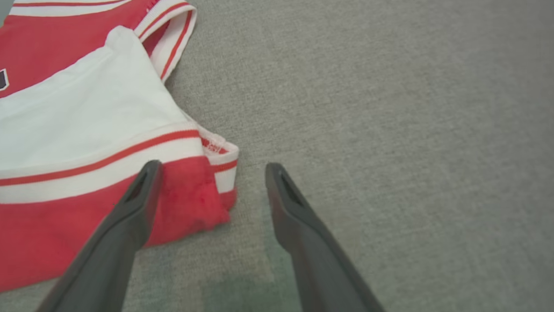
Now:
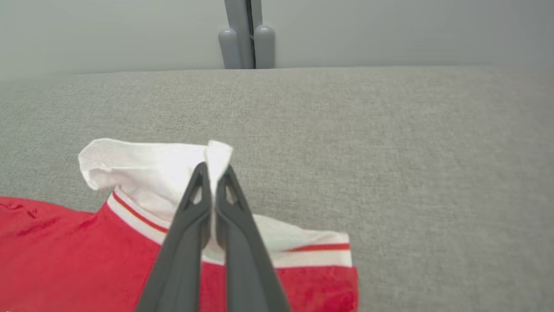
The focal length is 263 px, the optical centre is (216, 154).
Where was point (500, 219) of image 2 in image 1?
[286, 0]
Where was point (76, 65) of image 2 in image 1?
out of view
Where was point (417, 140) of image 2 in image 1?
out of view
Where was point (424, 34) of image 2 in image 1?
out of view
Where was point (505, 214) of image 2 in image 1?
out of view
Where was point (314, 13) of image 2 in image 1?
out of view
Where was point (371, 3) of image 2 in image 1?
out of view
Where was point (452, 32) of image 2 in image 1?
out of view
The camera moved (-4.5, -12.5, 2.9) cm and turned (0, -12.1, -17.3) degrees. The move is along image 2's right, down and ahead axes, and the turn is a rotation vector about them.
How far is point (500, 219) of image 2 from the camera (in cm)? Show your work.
Match in image 1: (286, 0)
Lens distortion: too large to triangulate
Estimated depth ≈ 14.4 cm
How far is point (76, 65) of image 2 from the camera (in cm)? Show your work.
Match in image 1: out of view, so can't triangulate
Estimated depth ≈ 68.7 cm
